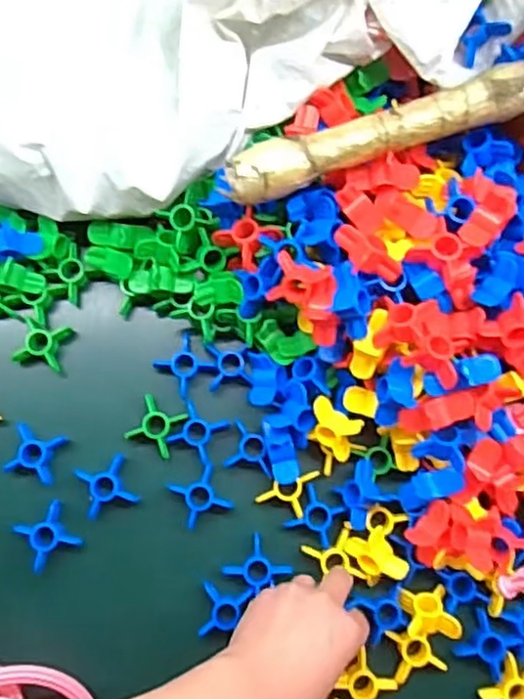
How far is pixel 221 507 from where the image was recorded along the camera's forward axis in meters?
0.55

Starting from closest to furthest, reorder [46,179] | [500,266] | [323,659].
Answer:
1. [323,659]
2. [500,266]
3. [46,179]

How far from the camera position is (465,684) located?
52.9 centimetres

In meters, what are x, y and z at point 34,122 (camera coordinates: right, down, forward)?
(-0.178, -0.178, 0.504)

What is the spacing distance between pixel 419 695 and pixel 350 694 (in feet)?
0.19

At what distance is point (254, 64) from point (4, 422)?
37.1 cm

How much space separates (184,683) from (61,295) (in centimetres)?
33.9

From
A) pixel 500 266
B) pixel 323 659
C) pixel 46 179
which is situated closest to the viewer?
pixel 323 659

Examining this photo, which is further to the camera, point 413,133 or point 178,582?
point 178,582

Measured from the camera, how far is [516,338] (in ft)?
1.55

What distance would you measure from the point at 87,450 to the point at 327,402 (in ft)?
0.71

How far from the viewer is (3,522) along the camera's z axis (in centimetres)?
55.3

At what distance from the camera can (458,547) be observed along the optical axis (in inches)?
19.93

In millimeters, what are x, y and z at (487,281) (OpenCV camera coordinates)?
(170, -52, 483)

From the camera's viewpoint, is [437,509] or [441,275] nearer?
[441,275]

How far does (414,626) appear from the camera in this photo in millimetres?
516

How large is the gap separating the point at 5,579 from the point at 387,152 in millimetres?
461

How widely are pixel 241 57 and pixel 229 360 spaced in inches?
9.85

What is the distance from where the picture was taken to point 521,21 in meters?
0.49

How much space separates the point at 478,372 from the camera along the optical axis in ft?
1.56

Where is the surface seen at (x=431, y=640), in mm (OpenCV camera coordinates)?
(137, 235, 526)

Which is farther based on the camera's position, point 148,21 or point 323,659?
point 148,21

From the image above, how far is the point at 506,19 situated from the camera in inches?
19.42
